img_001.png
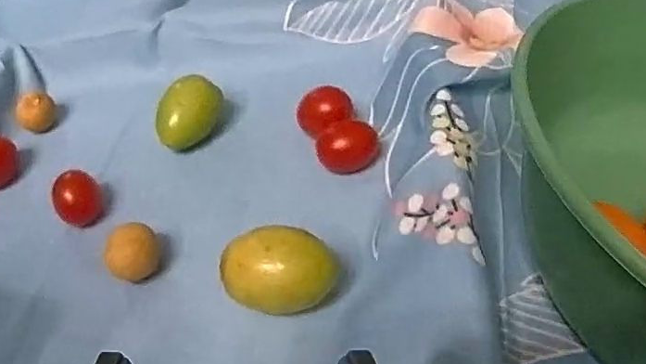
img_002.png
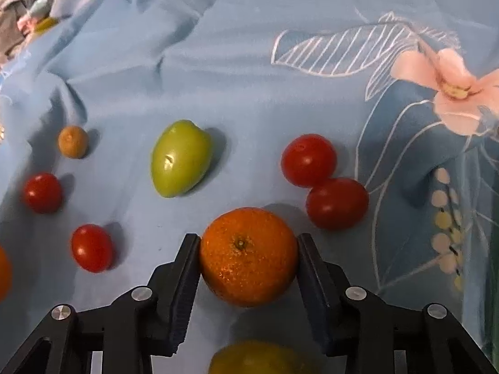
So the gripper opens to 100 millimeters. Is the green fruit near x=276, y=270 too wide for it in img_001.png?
No

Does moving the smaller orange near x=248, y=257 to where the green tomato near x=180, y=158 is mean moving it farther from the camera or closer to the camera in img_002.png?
Farther

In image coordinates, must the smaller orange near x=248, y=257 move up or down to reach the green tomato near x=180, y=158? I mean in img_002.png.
Up

